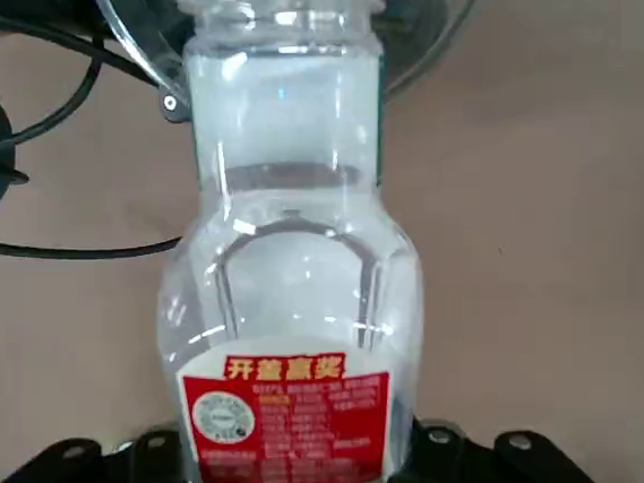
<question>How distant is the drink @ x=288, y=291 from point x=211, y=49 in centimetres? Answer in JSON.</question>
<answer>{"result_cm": 6.4}</answer>
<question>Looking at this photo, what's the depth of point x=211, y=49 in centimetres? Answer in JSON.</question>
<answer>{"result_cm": 11.0}</answer>
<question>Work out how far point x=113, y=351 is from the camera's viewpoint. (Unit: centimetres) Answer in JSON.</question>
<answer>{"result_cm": 71.0}</answer>
